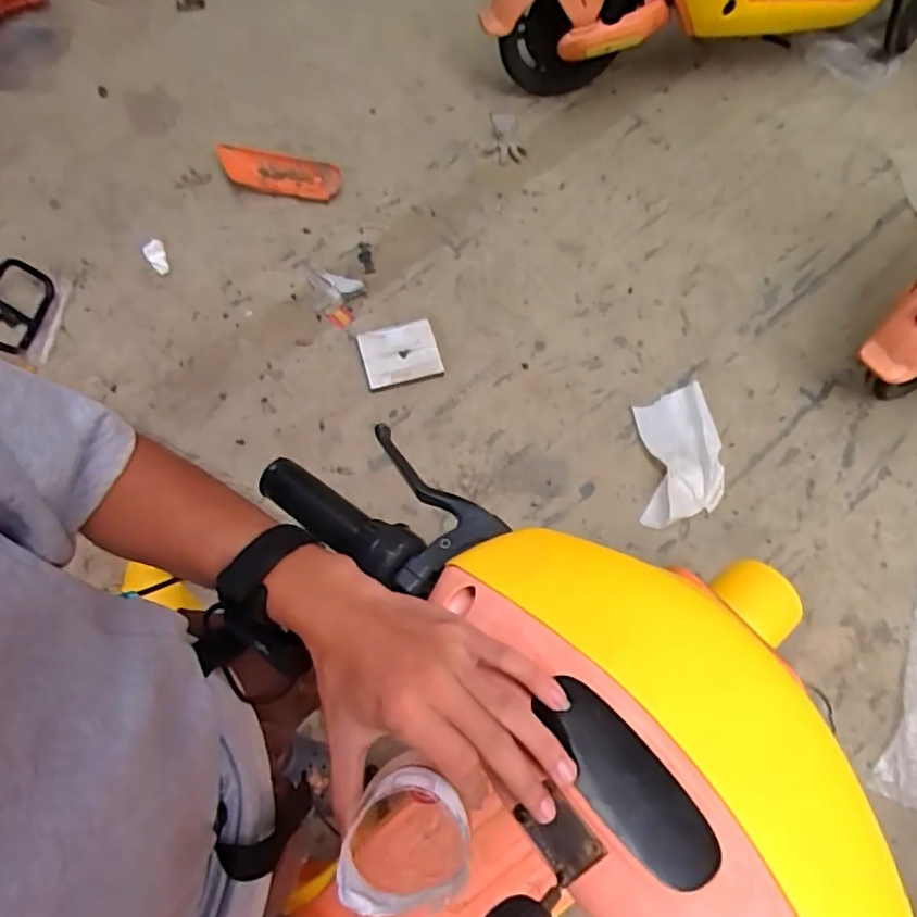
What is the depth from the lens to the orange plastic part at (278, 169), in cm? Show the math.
Edge pixels: (220, 163), (341, 186)
Physical size across the view: about 30.4 cm
Apparent size = sqrt((341 - 220)^2 + (186 - 163)^2) = 123 px
Focal length: about 630 px
Depth = focal length * physical size / apparent size = 630 * 30.4 / 123 = 155.7 cm
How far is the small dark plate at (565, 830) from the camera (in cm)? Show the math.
Edge pixels: (517, 805), (569, 885)
Physical size across the view: about 5.2 cm
Apparent size = sqrt((569 - 517)^2 + (885 - 805)^2) = 95 px
Depth = focal length * physical size / apparent size = 630 * 5.2 / 95 = 34.5 cm
